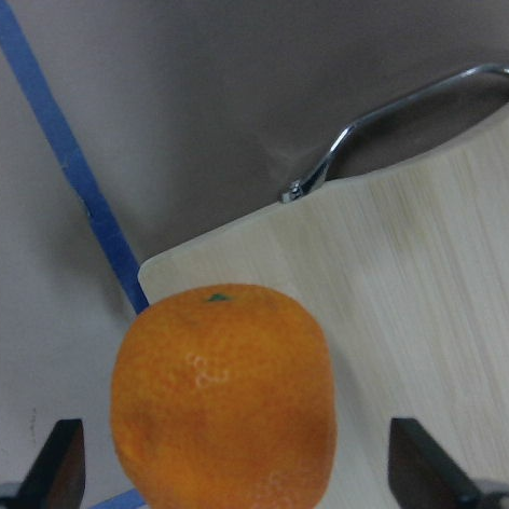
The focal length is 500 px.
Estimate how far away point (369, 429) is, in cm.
21.0
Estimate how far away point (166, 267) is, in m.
0.195
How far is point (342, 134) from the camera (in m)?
0.188
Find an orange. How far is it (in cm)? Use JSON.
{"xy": [223, 414], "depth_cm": 12.9}
